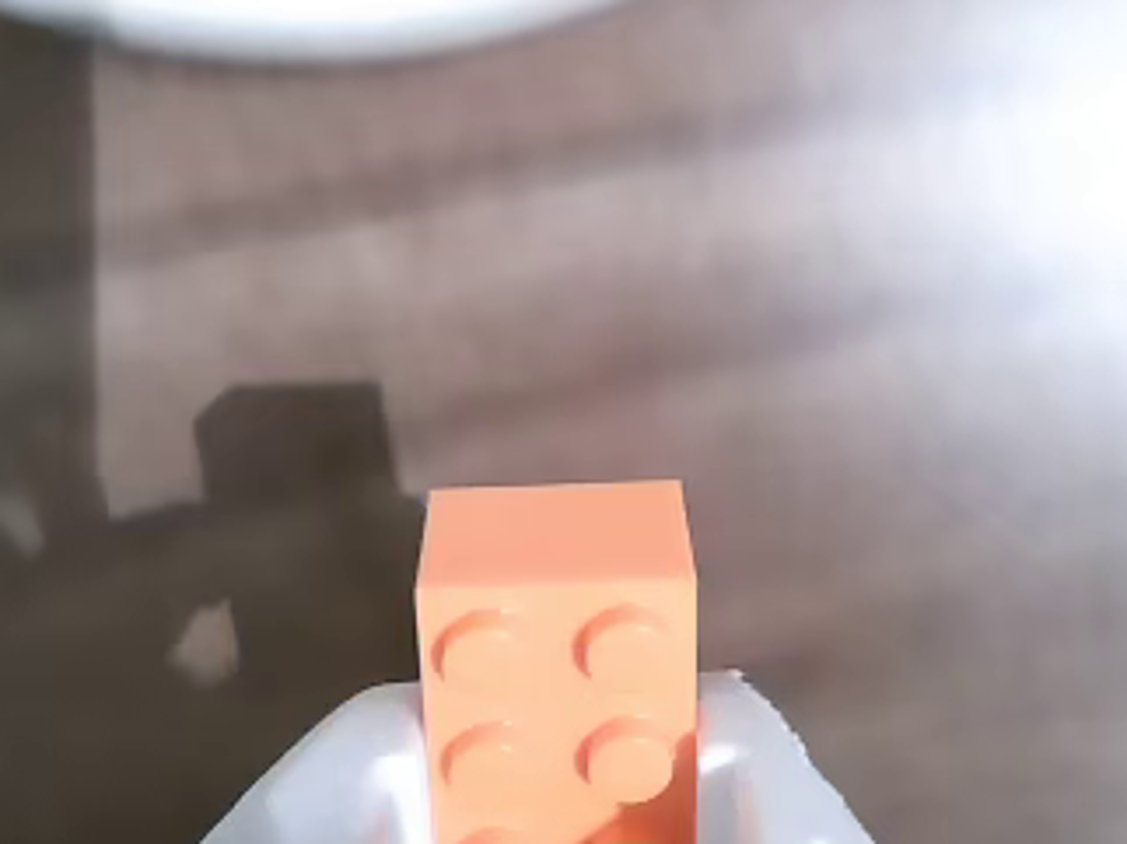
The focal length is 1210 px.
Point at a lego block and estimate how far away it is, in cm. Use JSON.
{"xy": [554, 590], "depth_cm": 9.1}
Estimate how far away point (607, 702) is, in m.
0.093
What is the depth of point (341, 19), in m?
0.128
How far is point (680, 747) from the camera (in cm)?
9.4
